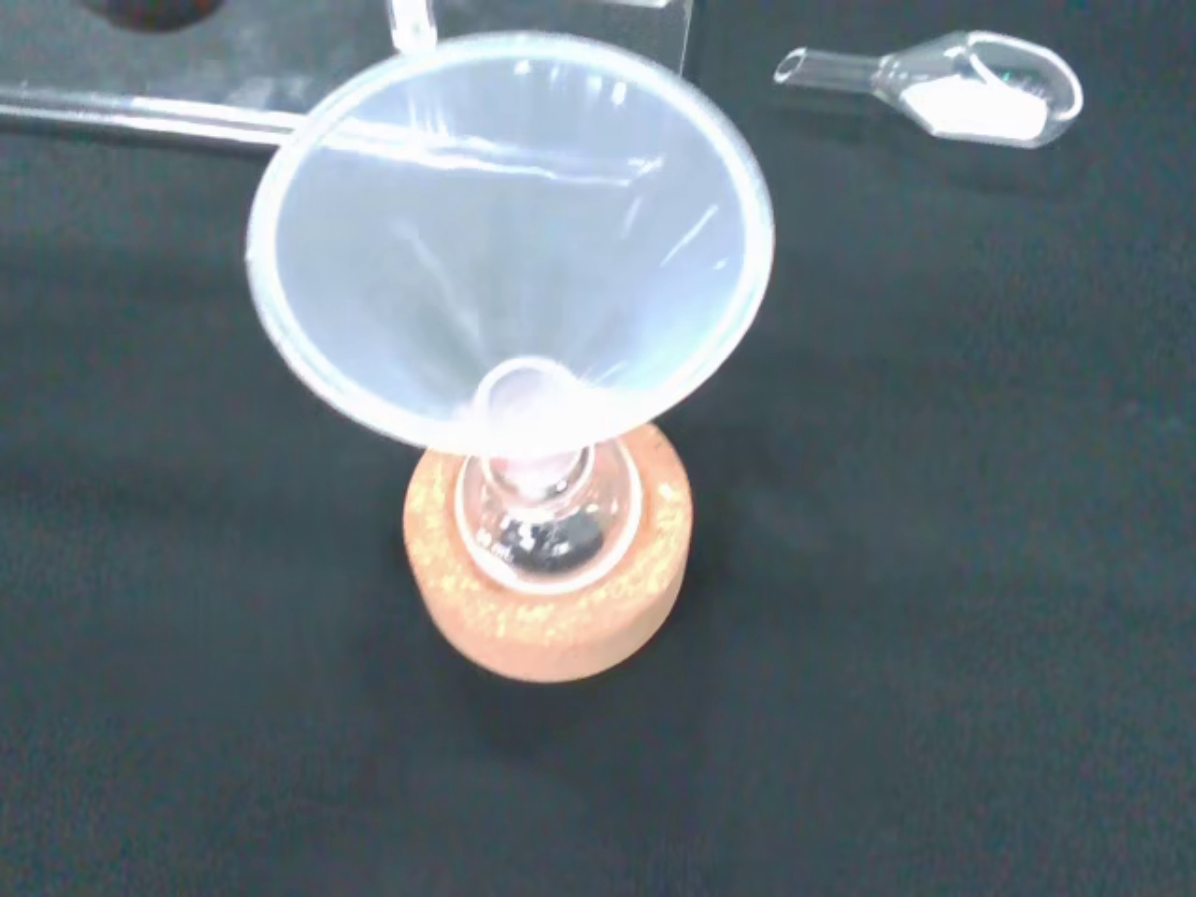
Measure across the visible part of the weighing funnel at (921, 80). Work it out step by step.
Physical span ≈ 10.8 cm
Opposite edges: (781, 64), (1083, 99)
Span in the image = √((1083 - 781)² + (99 - 64)²) = 304 px
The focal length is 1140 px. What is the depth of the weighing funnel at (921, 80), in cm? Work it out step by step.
Distance = focal length × physical span / span in the image = 1140 × 10.8 / 304 = 40.5 cm
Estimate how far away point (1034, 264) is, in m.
0.387
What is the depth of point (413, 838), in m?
0.299
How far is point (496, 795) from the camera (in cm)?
30.5
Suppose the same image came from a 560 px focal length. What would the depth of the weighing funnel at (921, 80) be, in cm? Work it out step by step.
Distance = focal length × physical span / span in the image = 560 × 10.8 / 304 = 19.9 cm
